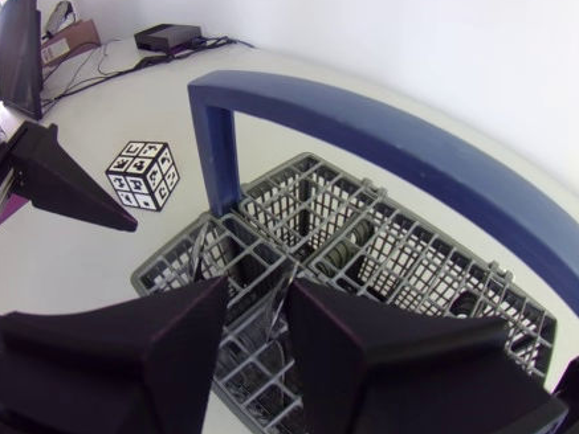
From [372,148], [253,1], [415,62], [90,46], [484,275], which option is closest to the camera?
[372,148]

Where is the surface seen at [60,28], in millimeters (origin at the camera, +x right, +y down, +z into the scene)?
(-828, -697, 701)

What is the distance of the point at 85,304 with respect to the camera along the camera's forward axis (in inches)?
10.00

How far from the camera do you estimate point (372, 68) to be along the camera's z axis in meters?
0.535

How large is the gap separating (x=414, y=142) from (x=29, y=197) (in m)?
0.200

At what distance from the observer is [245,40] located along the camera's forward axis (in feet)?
2.304

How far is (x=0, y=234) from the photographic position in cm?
30.7

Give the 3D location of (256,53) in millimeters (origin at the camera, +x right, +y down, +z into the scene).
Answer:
(-74, -401, 659)

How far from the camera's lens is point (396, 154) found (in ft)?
0.206

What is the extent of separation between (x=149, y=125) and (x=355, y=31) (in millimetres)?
433

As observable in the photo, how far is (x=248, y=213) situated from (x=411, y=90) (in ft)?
1.602

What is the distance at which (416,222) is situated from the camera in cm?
17.2

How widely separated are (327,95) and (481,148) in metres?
0.456

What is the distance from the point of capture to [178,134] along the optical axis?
44.1cm

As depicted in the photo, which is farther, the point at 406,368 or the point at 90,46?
the point at 90,46

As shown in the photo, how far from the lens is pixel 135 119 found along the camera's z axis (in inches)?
18.97

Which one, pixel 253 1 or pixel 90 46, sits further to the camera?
pixel 90 46

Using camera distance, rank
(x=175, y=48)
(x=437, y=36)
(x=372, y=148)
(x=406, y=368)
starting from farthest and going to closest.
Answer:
(x=175, y=48) > (x=437, y=36) > (x=372, y=148) > (x=406, y=368)

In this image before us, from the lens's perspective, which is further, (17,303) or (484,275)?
(17,303)

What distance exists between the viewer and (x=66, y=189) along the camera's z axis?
0.433 ft

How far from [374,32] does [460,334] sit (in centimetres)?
58.5

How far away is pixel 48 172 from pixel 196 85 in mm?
99

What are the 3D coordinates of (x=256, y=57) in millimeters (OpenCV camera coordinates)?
(-72, -378, 640)
